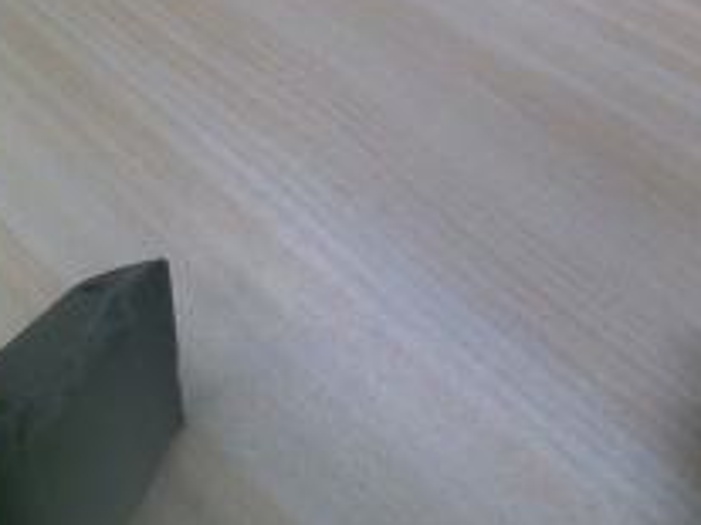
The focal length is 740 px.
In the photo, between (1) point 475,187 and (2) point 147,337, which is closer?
(2) point 147,337

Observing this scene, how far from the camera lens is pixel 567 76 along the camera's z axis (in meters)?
0.133

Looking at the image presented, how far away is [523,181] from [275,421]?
56 millimetres

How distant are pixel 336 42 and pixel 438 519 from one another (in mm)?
88

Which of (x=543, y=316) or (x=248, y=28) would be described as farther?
(x=248, y=28)

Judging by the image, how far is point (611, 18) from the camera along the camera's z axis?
140 millimetres

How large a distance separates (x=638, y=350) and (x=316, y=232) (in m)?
0.053

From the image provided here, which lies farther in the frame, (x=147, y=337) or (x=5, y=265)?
(x=5, y=265)

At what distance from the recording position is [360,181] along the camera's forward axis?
124 mm

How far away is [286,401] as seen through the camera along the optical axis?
10.7cm

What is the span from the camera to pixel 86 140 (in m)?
0.131

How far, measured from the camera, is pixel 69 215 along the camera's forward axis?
124 millimetres

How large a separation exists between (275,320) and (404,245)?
24mm

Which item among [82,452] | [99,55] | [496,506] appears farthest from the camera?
[99,55]

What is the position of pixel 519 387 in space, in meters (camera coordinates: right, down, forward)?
(0.025, 0.018, 0.106)

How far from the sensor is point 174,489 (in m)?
0.102

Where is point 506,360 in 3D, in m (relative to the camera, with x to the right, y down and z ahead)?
(0.023, 0.015, 0.108)

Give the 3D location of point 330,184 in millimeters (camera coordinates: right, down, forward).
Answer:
(-3, -13, 124)

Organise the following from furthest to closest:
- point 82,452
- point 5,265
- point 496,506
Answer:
point 5,265, point 496,506, point 82,452

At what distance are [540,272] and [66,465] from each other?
7.4 centimetres

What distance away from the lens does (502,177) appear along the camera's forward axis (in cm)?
12.3

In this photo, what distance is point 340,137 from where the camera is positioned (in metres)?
0.129

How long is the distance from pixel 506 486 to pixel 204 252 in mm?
58
